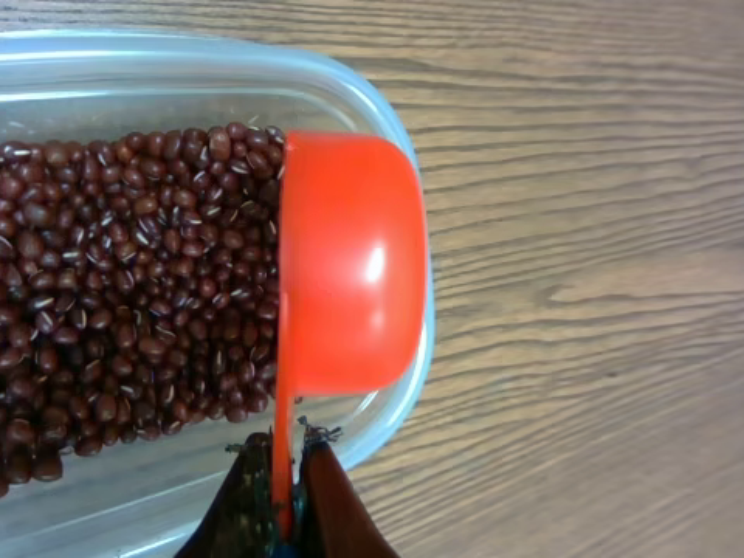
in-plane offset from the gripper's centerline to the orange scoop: 0.5 inches to the right, 1.4 inches up.
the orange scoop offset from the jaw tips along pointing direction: 0.7 inches.
